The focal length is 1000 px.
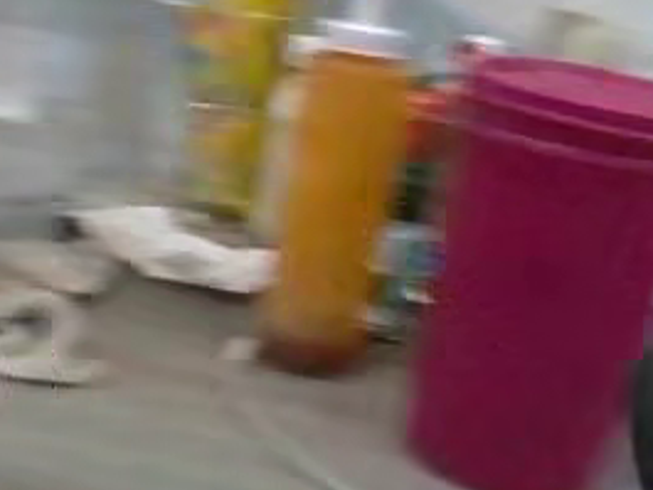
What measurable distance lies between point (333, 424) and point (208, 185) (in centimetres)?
27.0

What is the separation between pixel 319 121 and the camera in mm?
442

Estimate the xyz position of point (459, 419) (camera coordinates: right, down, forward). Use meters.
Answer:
(0.051, 0.069, 0.395)

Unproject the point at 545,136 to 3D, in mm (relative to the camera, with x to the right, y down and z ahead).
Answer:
(74, -37, 354)

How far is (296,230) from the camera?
459 mm

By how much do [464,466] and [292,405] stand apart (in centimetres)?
8.5

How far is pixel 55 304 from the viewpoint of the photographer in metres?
0.447

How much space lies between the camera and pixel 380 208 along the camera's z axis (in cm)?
45.9

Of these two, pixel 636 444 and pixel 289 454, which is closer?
pixel 636 444

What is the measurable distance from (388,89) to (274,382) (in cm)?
14.2

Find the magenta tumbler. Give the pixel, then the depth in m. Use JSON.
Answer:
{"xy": [563, 269], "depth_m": 0.365}

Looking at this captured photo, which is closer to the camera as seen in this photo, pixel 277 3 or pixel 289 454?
pixel 289 454

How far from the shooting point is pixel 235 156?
2.125ft

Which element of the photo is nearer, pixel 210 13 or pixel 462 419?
pixel 462 419

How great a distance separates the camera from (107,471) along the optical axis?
36.3 cm

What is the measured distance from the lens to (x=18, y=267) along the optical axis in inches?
19.08

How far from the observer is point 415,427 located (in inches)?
16.26

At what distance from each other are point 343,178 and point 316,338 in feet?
0.251
